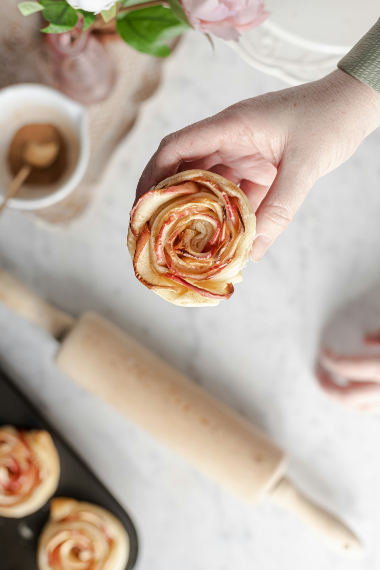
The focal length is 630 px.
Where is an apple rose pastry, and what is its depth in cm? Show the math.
Position in the image: (191, 238)
Opposite edges: (174, 303), (209, 172)
Size in pixels = √((209 - 174)² + (303 - 172)²) = 136 px
Physical size ≈ 7.4 cm
Depth = focal length × physical size / size in pixels = 630 × 7.4 / 136 = 34.3 cm
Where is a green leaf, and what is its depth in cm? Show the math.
Position in the image: (150, 29)
Opposite edges: (117, 28), (188, 29)
Size in pixels = √((188 - 117)² + (29 - 28)²) = 71 px
Physical size ≈ 5.0 cm
Depth = focal length × physical size / size in pixels = 630 × 5.0 / 71 = 44.4 cm
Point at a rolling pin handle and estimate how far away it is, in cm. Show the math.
Position in the image: (317, 519)
Opposite edges: (276, 487), (361, 554)
Size in pixels = √((361 - 276)² + (554 - 487)²) = 108 px
Physical size ≈ 10.4 cm
Depth = focal length × physical size / size in pixels = 630 × 10.4 / 108 = 60.7 cm
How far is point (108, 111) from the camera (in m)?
0.56
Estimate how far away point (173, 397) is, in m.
0.57
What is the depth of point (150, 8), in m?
0.44
